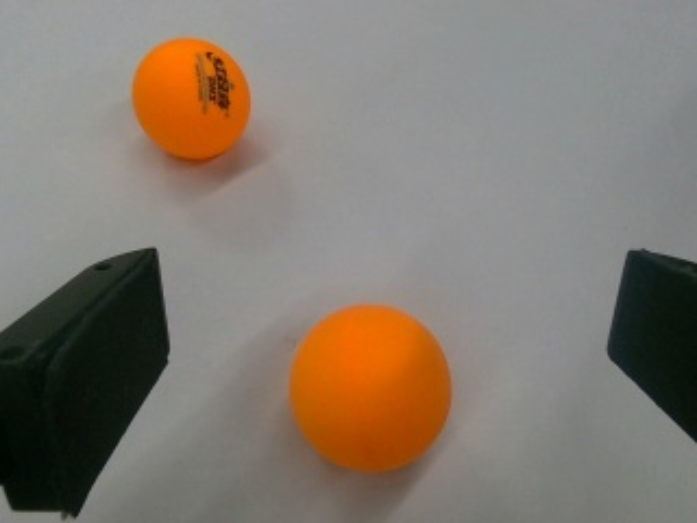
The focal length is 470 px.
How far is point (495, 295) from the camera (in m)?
0.163
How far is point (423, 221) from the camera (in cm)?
17.6
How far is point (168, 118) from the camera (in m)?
0.154
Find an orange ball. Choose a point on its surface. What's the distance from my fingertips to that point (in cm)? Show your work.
Where the fingertips would meet: at (380, 270), depth ≈ 11.2 cm
Orange ball: at (371, 386), depth ≈ 10.5 cm
Forward = object depth − fingertip depth = 10.5 − 11.2 = -0.7 cm
Right of the fingertips ≈ -0.2 cm
Down from the fingertips ≈ 2.6 cm
Distance = √(forward² + right² + down²) = √((-0.7)² + (-0.2)² + 2.6²) = 2.7 cm
